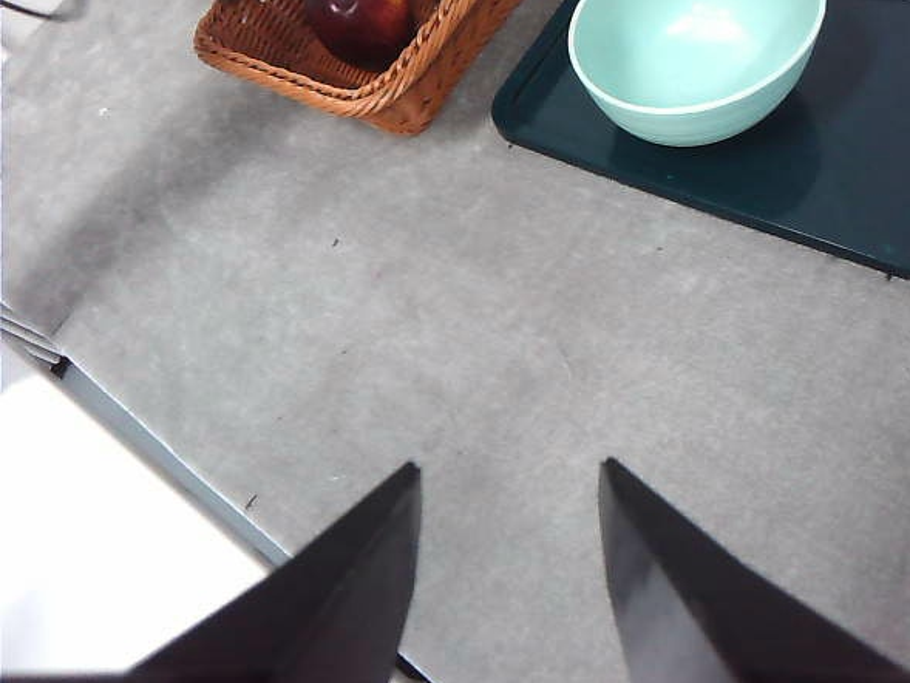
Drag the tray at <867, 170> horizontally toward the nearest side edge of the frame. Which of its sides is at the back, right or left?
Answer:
Left
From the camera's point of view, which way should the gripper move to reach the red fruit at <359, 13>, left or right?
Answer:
Left
